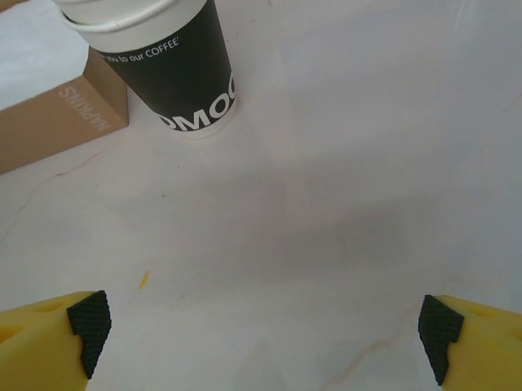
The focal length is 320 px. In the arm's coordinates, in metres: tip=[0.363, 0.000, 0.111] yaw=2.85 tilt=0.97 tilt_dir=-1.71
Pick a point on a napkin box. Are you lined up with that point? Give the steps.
Napkin box: at (57, 122)
Where the gripper would land if lowered straight down: (299, 335)
Gap right in the picture: about -0.186 m
Gap up in the picture: about 0.156 m
Picture right, in the arm's axes = (cos(yaw), sin(yaw)) = (cos(2.85), sin(2.85)) = (-0.958, 0.287)
Picture up, in the arm's axes = (-sin(yaw), cos(yaw)) = (-0.287, -0.958)
Move = gap right * picture right + gap up * picture up = -0.186 * (-0.958, 0.287) + 0.156 * (-0.287, -0.958) = (0.133, -0.203) m
New position = tip + move = (0.363, 0.000) + (0.133, -0.203) = (0.496, -0.203) m
Length of the move = sqrt(0.133^2 + (-0.203)^2) = 0.243 m
Lined up (within 0.02 m)? 0.243 >= 0.02, so no
